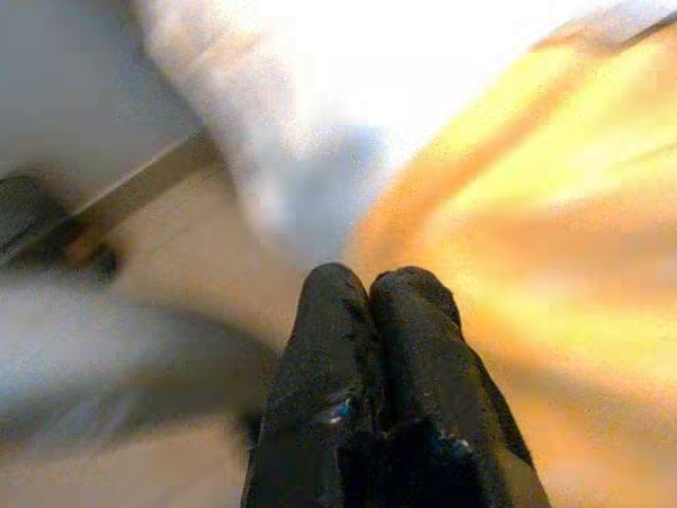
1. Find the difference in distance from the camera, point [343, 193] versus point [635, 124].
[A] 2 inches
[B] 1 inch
[A] 2 inches
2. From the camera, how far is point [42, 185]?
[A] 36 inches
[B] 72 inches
[A] 36 inches
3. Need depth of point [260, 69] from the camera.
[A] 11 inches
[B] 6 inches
[A] 11 inches
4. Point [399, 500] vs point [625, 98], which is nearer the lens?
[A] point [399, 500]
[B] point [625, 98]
[A] point [399, 500]
